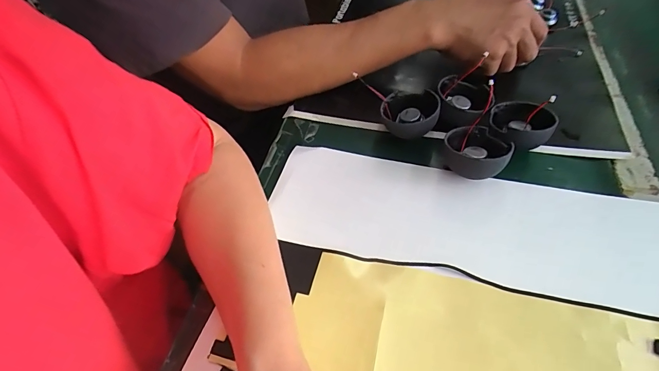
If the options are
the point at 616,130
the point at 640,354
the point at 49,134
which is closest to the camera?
the point at 49,134

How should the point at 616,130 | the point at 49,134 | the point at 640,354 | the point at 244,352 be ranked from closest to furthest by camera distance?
the point at 49,134 → the point at 244,352 → the point at 640,354 → the point at 616,130

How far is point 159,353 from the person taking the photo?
11.94 inches

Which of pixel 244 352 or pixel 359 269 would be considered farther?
pixel 359 269

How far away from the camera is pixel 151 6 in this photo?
1.225 ft

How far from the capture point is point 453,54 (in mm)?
446

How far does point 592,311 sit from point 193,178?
32.2 cm

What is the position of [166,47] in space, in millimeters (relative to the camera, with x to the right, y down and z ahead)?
(-175, -149, 401)

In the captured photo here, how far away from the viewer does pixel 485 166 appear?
34.1 cm

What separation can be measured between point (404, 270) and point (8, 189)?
259mm

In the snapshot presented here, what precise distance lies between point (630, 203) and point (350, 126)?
0.282 metres

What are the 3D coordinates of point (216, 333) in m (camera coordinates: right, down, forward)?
(-0.083, 0.109, 0.274)

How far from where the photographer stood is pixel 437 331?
0.270 metres

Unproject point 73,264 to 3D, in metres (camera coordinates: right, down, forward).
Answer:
(-0.148, 0.046, 0.215)

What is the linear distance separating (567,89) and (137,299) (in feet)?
1.713

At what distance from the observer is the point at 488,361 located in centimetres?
25.6

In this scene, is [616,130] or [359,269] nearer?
[359,269]

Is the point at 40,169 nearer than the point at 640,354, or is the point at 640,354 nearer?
the point at 40,169

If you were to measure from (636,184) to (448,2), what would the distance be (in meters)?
0.276

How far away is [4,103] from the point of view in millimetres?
164

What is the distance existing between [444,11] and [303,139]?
218 millimetres

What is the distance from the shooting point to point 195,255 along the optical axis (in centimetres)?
28.9

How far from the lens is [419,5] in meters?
0.432
